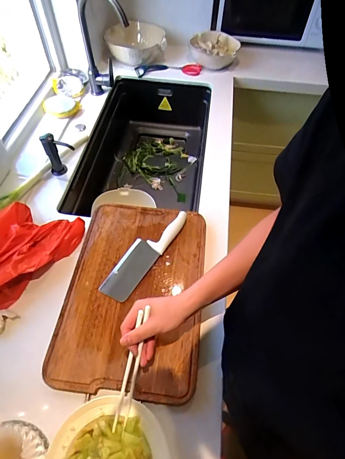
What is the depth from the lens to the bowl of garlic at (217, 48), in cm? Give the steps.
Edge pixels: (188, 46), (240, 46)
Real size parallel to the image plane ≈ 21.1 cm
Apparent size = 240 - 188 = 52 px
Focal length ≈ 300 px
Depth = focal length · real size / apparent size = 300 · 21.1 / 52 = 121.7 cm
